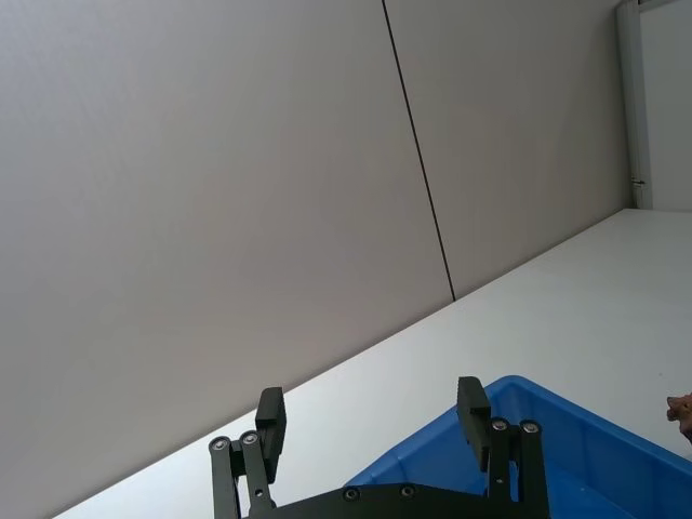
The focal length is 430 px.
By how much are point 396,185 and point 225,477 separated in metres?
0.479

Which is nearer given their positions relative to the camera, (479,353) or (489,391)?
(489,391)

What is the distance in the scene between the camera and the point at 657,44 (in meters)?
0.644

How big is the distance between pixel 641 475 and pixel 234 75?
1.644 ft

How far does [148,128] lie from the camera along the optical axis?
1.442 feet

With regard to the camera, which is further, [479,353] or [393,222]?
[393,222]

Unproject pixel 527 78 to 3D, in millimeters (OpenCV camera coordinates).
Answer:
(273, -267, 646)

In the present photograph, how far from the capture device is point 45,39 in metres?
0.393

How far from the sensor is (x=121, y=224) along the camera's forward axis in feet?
1.440

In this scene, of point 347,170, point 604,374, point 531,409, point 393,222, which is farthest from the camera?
point 393,222

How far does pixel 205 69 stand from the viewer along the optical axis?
45.7cm

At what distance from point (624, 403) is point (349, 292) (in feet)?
1.059

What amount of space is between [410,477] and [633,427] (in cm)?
20.4

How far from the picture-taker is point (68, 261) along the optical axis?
1.377 ft

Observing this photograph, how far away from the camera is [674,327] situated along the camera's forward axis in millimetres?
459

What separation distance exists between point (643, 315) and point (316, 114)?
1.487 feet

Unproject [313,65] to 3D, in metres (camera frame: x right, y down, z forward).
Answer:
(-0.042, -0.224, 0.507)

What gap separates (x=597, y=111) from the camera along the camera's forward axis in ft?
2.359

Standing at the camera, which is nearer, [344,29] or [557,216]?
[344,29]

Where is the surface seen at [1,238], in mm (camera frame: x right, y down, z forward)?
(-323, -14, 393)

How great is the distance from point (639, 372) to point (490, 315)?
0.637ft

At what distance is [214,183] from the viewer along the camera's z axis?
476mm

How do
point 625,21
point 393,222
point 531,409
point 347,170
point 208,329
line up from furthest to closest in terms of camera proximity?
1. point 625,21
2. point 393,222
3. point 347,170
4. point 208,329
5. point 531,409
